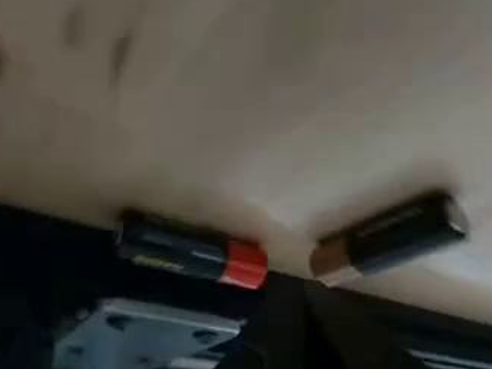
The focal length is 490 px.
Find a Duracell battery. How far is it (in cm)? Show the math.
Position in the image: (419, 226)
Edge pixels: (310, 267), (460, 209)
Apparent size = sqrt((460 - 310)^2 + (267 - 209)^2) = 161 px
Actual size: about 4.8 cm
Distance from the camera = focal length * actual size / apparent size = 490 * 4.8 / 161 = 14.6 cm
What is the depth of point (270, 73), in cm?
9.4
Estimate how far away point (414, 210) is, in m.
0.138
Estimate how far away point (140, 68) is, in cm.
9.3
